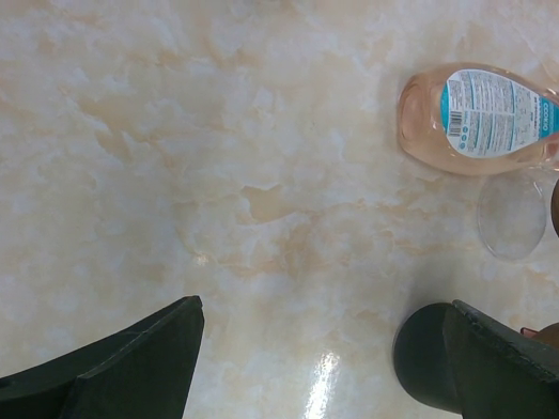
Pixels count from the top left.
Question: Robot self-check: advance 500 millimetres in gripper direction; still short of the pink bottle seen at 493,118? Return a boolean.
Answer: false

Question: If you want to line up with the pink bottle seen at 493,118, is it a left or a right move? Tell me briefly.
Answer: Right!

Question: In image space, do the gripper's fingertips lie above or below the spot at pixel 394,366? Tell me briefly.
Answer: The gripper's fingertips appear above the spot at pixel 394,366 in the image.

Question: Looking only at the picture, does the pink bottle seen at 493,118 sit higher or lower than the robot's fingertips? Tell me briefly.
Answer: In the picture, the pink bottle seen at 493,118 appears higher than the robot's fingertips.

